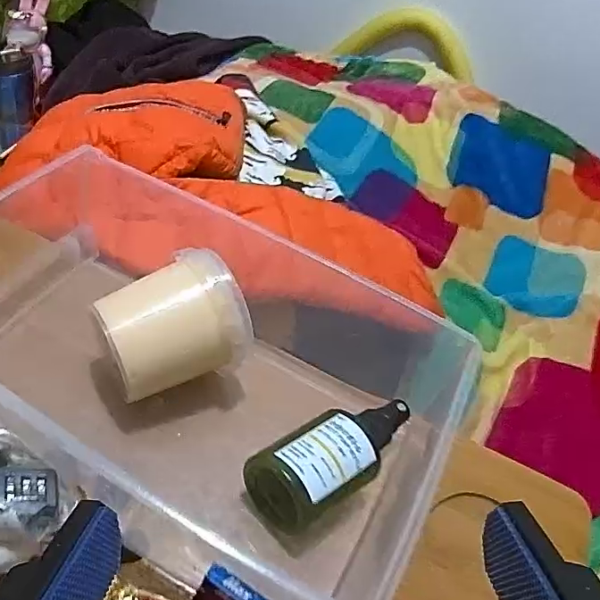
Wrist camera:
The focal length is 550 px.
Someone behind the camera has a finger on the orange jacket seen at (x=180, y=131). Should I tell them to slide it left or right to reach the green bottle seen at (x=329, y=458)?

Right

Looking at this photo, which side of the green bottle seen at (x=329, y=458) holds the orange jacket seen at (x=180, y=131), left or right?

Left

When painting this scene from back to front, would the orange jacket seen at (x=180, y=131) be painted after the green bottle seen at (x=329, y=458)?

No

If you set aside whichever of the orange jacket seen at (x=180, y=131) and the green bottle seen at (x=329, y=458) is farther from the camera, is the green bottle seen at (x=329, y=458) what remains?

Yes

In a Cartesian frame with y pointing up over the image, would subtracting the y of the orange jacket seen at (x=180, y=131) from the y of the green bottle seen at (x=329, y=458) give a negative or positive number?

Negative

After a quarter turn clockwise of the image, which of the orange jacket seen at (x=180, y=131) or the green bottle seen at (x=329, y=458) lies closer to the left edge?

The green bottle

